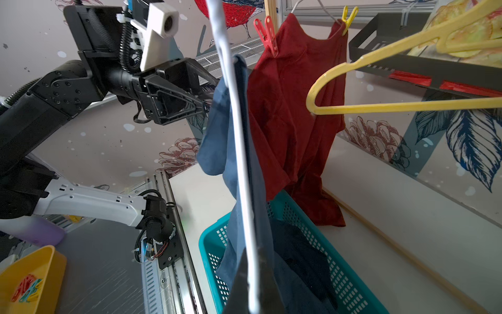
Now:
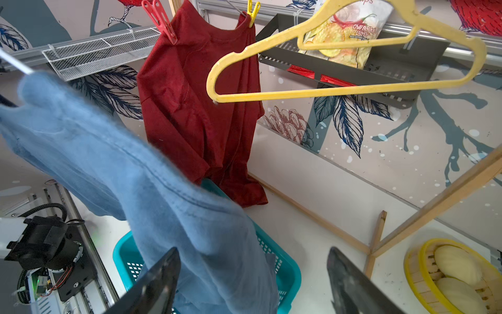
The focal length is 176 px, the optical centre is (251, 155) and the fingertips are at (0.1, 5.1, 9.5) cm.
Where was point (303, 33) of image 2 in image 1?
[449, 32]
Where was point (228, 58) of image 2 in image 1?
[337, 69]
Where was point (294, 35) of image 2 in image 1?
[434, 36]
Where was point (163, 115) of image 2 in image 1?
[258, 124]
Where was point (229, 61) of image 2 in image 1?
[339, 72]
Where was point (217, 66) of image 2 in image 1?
[323, 78]
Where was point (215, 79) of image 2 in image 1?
[318, 91]
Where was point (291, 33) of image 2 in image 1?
[430, 33]
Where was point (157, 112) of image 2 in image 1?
[254, 122]
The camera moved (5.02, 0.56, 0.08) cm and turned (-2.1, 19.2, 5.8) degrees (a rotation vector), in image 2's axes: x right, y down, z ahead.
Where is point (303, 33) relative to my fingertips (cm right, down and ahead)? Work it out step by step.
Match in image 1: (449, 32)
Lens distortion: small
Without the rotation = (449, 32) rotated by (2.1, -19.2, -5.8) degrees = (342, 40)
Parallax in x = 342 − 303 = 39 px
Pixels from centre = 342 − 251 = 91 px
Depth = (focal length × move right − pixels from centre × move ahead) ÷ parallax = (176 × 5.02 − 91 × 0.08) ÷ 39 = (883.52 − 7.28) ÷ 39 = 876.24 ÷ 39 = 22.5 cm
Right of the camera ≈ 6.6 cm
Down from the camera ≈ -14.5 cm
From the fingertips = (right, down, depth) − fingertips = (6.6, -14.5, 22.5) − (0.1, 5.1, 9.5) = (6.5, -19.6, 13.0) cm
Would closing now pinch that exact spot? no
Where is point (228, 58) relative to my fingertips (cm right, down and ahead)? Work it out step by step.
Match in image 1: (337, 69)
Lens distortion: small
Without the rotation = (337, 69) rotated by (2.1, -19.2, -5.8) degrees = (265, 64)
Parallax in x = 265 − 228 = 37 px
Pixels from centre = 265 − 251 = 14 px
Depth = (focal length × move right − pixels from centre × move ahead) ÷ parallax = (176 × 5.02 − 14 × 0.08) ÷ 37 = (883.52 − 1.12) ÷ 37 = 882.4 ÷ 37 = 23.8 cm
Right of the camera ≈ -3.2 cm
Down from the camera ≈ -12.1 cm
From the fingertips = (right, down, depth) − fingertips = (-3.2, -12.1, 23.8) − (0.1, 5.1, 9.5) = (-3.3, -17.2, 14.3) cm
Would closing now pinch that exact spot? no
